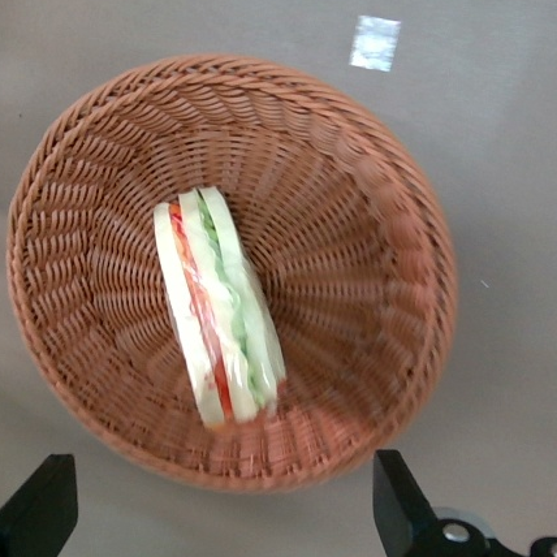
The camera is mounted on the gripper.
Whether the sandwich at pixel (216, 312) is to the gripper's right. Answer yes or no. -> no
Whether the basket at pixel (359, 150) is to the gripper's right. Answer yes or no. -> yes
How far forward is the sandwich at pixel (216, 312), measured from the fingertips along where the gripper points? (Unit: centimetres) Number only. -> 12.8
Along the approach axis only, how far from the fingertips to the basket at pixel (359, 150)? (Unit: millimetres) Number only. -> 148
